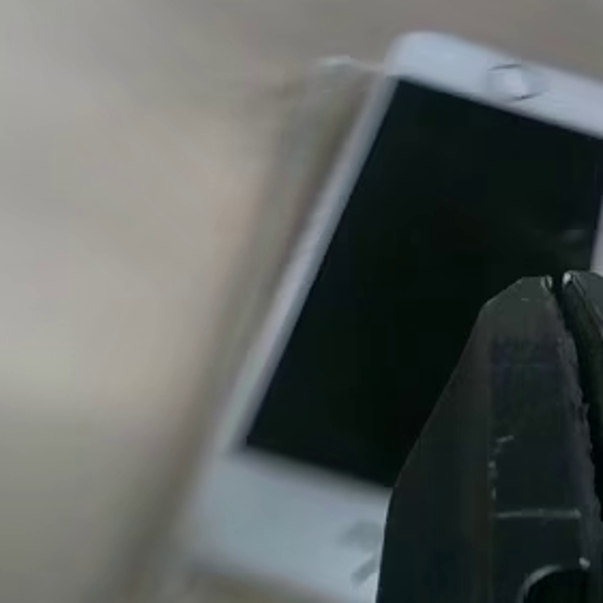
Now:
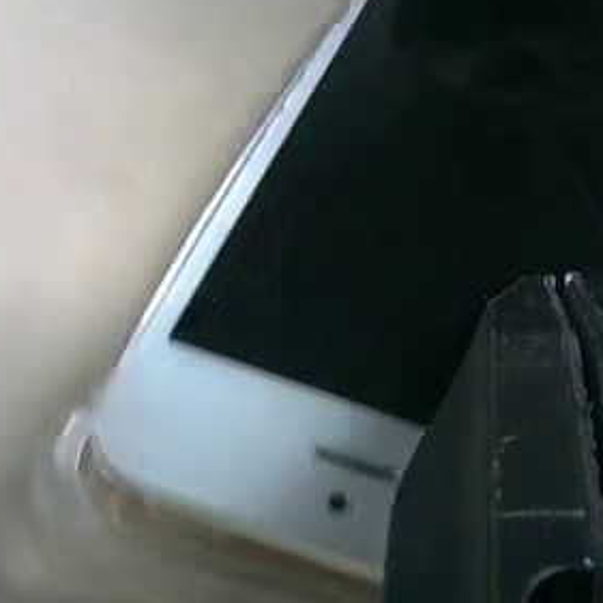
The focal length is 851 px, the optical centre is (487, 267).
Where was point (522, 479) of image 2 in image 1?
on the gripper
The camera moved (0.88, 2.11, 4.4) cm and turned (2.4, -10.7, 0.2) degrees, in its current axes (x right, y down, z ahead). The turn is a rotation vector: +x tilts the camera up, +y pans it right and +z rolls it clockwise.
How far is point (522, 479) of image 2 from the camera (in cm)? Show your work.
Same point in image 1: it moves with the camera, so can't triangulate
Estimated depth ≈ 6.0 cm
